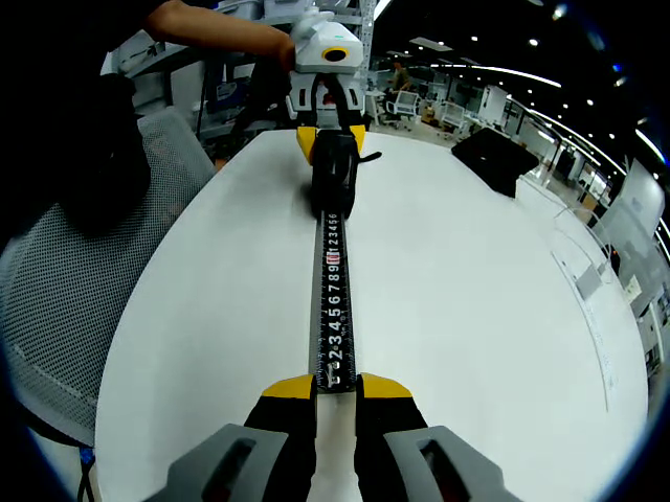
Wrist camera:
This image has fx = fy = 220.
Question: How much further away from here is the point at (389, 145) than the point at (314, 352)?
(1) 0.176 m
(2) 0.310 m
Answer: 2

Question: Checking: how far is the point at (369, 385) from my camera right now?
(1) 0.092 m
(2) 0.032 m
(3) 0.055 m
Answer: 1

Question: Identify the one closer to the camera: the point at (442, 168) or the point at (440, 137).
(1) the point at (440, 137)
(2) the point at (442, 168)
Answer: 2

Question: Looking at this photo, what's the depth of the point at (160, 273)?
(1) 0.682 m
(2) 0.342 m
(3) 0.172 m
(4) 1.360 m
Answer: 3

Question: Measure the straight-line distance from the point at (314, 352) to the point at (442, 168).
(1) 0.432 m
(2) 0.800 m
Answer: 1

